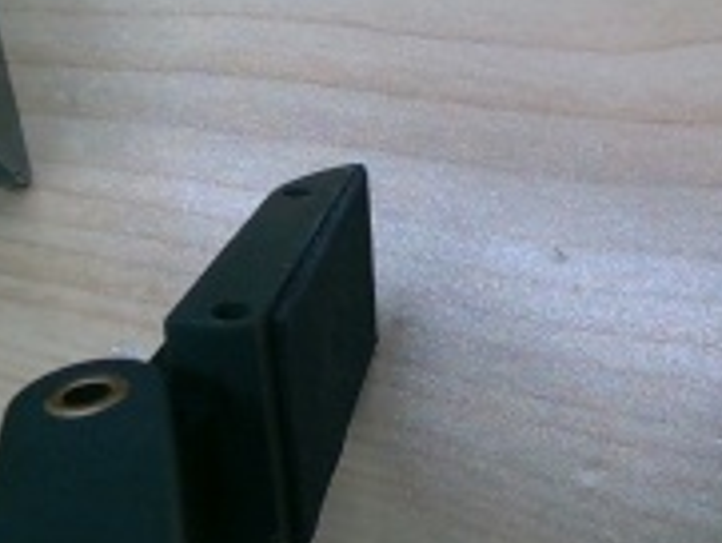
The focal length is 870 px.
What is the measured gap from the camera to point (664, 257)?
10.5 centimetres

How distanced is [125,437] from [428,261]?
56 millimetres

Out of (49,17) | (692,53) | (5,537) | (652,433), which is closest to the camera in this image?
(5,537)

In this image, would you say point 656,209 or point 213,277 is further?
point 656,209

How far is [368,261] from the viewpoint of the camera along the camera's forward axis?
93 mm

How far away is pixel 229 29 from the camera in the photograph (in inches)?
5.23

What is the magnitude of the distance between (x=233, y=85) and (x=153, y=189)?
0.019 m

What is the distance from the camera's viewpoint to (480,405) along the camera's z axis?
0.334 ft

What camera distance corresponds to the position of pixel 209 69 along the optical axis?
5.13 inches

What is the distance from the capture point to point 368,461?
0.102 metres

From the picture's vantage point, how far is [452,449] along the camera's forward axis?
10.0 cm

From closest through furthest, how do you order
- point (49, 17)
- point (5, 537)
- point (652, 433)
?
point (5, 537) → point (652, 433) → point (49, 17)

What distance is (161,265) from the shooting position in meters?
0.117

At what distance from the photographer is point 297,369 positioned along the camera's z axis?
7.0 centimetres

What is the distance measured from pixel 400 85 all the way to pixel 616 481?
0.202 ft

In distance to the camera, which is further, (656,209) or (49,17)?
(49,17)

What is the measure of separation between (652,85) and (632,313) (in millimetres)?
35

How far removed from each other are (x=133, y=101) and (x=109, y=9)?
0.061 ft

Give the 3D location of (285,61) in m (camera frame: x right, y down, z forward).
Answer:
(-0.011, -0.031, 0.129)

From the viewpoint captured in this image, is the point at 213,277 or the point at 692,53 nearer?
the point at 213,277

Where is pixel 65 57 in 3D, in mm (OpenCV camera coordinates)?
(-42, -32, 136)

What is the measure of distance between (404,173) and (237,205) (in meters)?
0.022

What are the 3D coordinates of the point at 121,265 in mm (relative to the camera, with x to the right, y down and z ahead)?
(-29, -1, 118)
